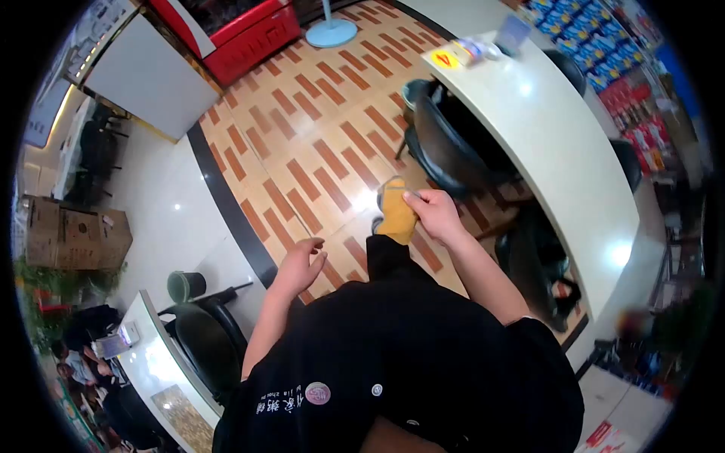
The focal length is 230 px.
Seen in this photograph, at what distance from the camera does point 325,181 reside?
1344 mm

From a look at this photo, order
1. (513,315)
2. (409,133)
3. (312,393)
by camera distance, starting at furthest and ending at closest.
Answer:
1. (409,133)
2. (513,315)
3. (312,393)

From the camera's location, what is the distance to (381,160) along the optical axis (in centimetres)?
134.6

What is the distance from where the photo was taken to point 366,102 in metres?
1.374

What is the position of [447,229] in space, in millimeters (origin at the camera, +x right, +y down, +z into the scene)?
(131, -2, 349)

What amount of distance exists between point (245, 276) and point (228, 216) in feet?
4.194

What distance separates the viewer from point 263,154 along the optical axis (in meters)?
1.418

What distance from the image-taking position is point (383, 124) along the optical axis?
136.0 centimetres

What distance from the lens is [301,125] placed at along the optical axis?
4.514ft

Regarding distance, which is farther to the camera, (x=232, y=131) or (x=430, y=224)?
(x=232, y=131)

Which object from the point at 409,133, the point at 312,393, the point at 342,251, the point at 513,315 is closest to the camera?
the point at 312,393

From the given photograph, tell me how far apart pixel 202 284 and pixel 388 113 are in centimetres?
176.2

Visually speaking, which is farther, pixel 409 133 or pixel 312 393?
pixel 409 133

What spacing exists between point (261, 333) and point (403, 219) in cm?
32.6

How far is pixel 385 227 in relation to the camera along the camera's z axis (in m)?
0.412

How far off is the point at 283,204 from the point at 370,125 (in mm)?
739

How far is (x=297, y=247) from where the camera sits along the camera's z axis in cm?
41.9

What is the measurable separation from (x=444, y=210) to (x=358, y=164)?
3.501ft

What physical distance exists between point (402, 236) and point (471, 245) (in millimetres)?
129

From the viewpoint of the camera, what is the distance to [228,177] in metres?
1.407

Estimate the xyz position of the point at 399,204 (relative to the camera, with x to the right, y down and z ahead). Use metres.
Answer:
(0.059, -0.043, 0.384)

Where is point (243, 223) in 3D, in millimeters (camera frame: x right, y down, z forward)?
(-1189, -66, 2082)

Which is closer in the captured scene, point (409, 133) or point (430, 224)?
point (430, 224)
